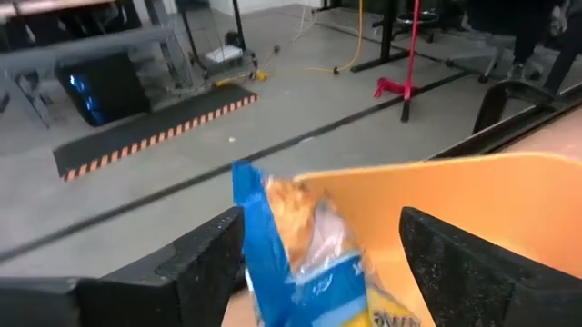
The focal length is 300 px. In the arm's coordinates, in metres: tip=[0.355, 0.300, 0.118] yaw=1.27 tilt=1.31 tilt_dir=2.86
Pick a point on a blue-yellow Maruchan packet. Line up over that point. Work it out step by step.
Blue-yellow Maruchan packet: pixel (300, 259)
Where the gripper would land: (320, 244)
Error right in the picture: about -0.008 m
Error up in the picture: about -0.007 m
Picture right, in the arm's axes = (cos(yaw), sin(yaw)) = (cos(1.27), sin(1.27)) = (0.296, 0.955)
Picture up, in the arm's axes = (-sin(yaw), cos(yaw)) = (-0.955, 0.296)
Move = error right * picture right + error up * picture up = -0.008 * (0.296, 0.955) + (-0.007) * (-0.955, 0.296) = (0.004, -0.010) m
Target = tip + move = (0.355, 0.300) + (0.004, -0.010) = (0.359, 0.290) m
Distance to move = sqrt(0.004^2 + (-0.010)^2) = 0.011 m
Lined up before the move (within 0.02 m)? 0.011 < 0.02, so yes
